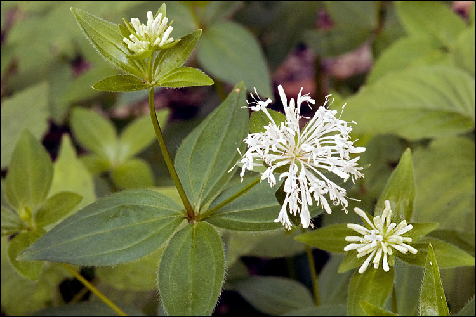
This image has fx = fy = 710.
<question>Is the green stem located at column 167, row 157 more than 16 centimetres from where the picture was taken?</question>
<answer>Yep</answer>
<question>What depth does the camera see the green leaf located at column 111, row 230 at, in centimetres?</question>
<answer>22.0 centimetres</answer>
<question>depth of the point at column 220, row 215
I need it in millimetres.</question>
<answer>229 millimetres</answer>
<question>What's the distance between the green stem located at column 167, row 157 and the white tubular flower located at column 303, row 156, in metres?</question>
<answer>0.041 metres</answer>
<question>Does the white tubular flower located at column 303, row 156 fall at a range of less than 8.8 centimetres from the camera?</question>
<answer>Nope</answer>
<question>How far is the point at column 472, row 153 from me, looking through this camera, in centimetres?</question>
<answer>32.2 centimetres</answer>
